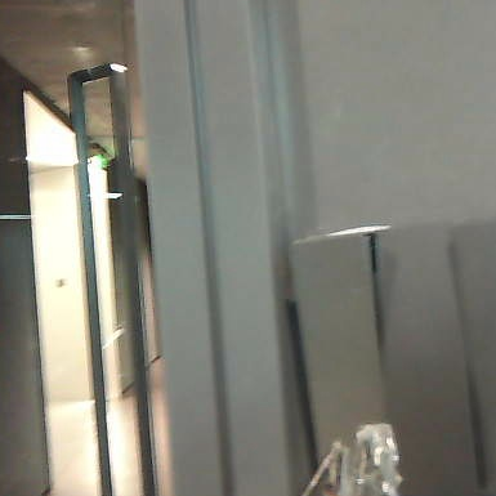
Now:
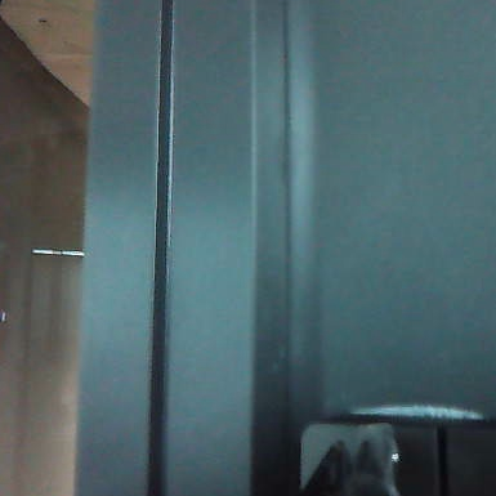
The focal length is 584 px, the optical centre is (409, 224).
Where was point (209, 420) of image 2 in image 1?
[242, 252]
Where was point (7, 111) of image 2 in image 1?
out of view
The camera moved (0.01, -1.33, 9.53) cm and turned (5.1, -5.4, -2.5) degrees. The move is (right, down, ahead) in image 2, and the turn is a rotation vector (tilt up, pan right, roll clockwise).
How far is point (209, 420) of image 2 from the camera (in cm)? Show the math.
In image 1: (242, 252)
Lens distortion: small
With the camera's turn undone = (242, 252) rotated by (-5.1, 5.4, 2.5) degrees = (297, 297)
Shift in y = 297 - 420 = -123 px
Pixels from centre = 297 - 224 = 73 px
Depth = (focal length * move down - pixels from centre * move ahead) / shift = (584 * (-1.33) - 73 * 9.53) / (-123) = (-776.72 - 695.69) / (-123) = -1472.41 / (-123) = 12.0 cm
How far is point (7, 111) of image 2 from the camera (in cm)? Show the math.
In image 1: out of view, so can't triangulate
Depth by eye: about 248.6 cm
